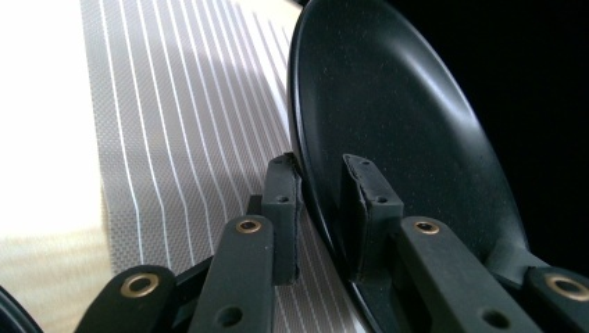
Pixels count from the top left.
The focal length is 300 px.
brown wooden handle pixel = Not visible.
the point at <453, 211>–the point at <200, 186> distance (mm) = 166
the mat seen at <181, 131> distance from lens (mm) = 197
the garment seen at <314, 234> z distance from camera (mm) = Garment not visible.
